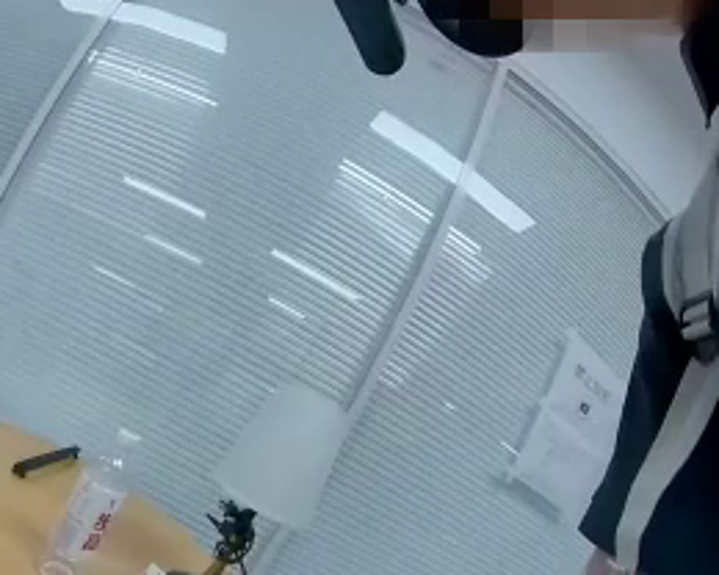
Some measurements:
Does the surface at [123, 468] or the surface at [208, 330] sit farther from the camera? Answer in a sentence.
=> It's the surface at [208, 330].
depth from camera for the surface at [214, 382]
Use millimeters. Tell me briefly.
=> Estimated at 963 mm.
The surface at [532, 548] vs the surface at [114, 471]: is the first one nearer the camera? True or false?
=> False.
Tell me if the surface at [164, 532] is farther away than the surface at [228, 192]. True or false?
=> False.
